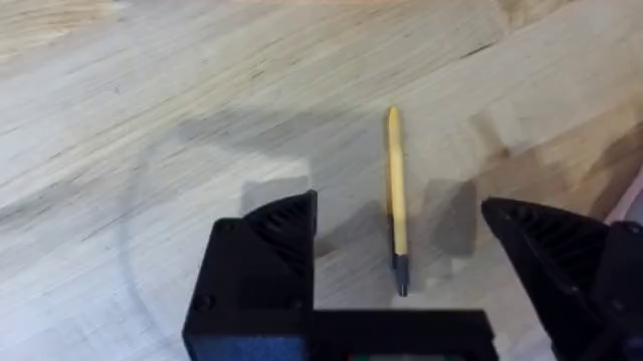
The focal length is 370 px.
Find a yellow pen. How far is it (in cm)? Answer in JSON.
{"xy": [397, 196], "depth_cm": 28.2}
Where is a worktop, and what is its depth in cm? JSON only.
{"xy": [122, 120], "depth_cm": 26.5}
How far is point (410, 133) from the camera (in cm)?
28.8
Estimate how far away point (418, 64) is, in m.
0.288
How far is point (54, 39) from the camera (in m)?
0.259
